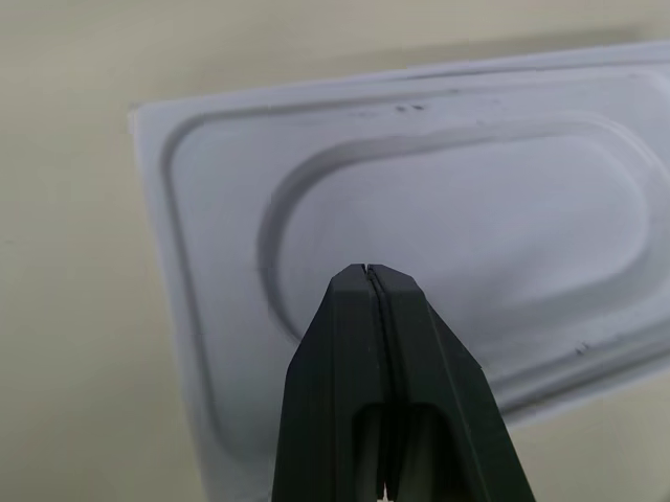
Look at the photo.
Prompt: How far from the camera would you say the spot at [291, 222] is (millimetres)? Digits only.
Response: 102

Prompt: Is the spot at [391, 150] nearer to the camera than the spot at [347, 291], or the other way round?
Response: spot at [347, 291]

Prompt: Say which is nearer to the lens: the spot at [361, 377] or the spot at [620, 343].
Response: spot at [361, 377]

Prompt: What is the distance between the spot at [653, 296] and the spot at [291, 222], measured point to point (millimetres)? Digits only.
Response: 107

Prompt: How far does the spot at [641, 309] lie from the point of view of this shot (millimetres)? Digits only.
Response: 116

